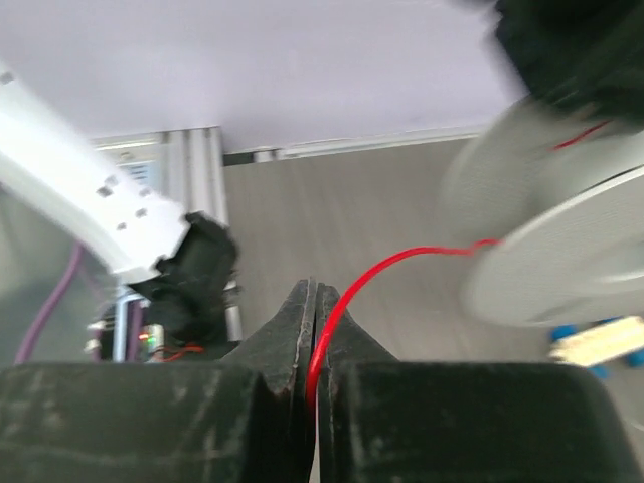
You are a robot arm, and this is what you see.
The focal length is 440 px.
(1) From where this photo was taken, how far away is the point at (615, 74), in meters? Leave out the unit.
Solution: 0.183
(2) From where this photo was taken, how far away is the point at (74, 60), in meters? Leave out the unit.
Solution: 0.540
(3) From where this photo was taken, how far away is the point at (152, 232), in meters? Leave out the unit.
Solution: 0.333
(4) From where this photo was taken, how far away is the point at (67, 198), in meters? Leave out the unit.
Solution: 0.299
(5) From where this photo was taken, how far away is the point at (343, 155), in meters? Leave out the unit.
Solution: 0.631
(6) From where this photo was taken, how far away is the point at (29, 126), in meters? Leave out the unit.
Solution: 0.281
